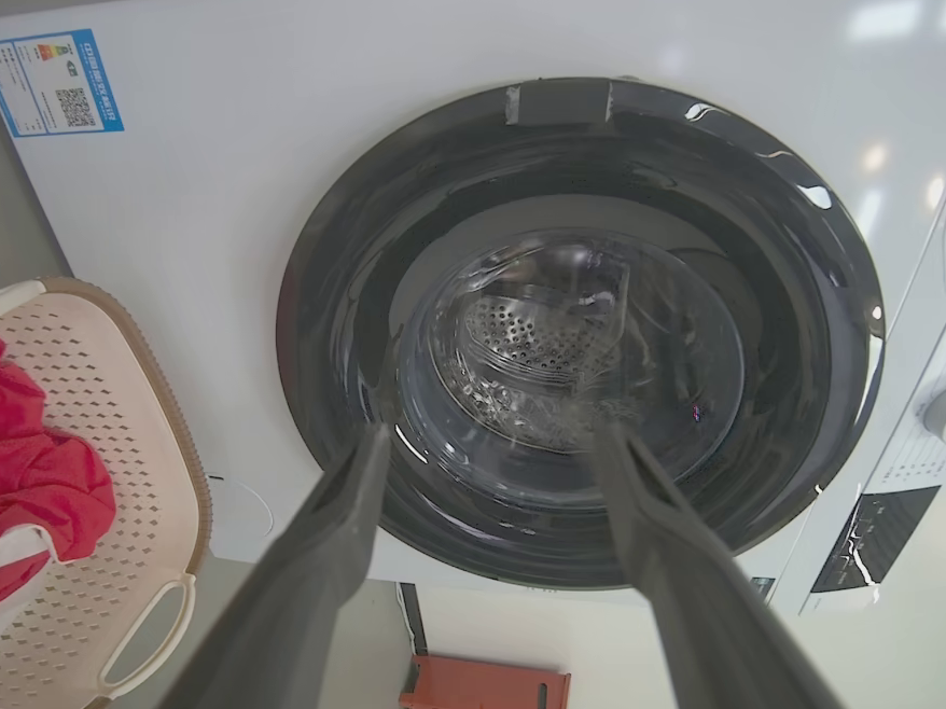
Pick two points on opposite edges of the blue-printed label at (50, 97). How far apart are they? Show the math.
True span ≈ 6.8 cm
Opposite edges: (42, 35), (55, 134)
Apparent span = √((55 − 42)² + (134 − 35)²) = 100 px
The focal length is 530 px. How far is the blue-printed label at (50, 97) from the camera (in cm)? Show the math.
Distance = focal length × true span / apparent span = 530 × 6.8 / 100 = 36.0 cm
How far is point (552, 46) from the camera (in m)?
0.32
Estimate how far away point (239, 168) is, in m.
0.39
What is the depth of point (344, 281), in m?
0.41
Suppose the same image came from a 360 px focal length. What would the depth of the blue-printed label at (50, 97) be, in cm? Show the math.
Distance = focal length × true span / apparent span = 360 × 6.8 / 100 = 24.5 cm
